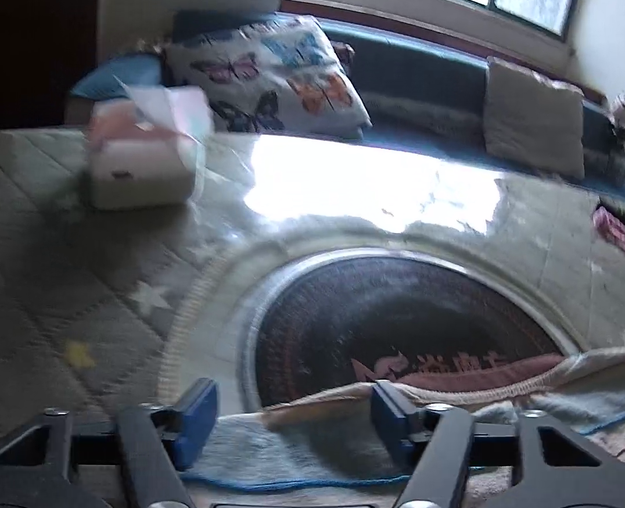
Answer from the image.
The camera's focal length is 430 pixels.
Q: Does pixel (555, 44) lie farther from the camera than pixel (618, 278)? Answer in JSON.
A: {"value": true}
Q: what's the real distance pixel (618, 278) to pixel (460, 275)
Use meters. Answer in JSON.
A: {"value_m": 0.23}
Q: please estimate depth for pixel (2, 124)
Use meters. Answer in JSON.
A: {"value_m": 1.71}
Q: how much behind pixel (460, 275) is pixel (294, 75)
Use meters. Answer in JSON.
A: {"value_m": 1.05}
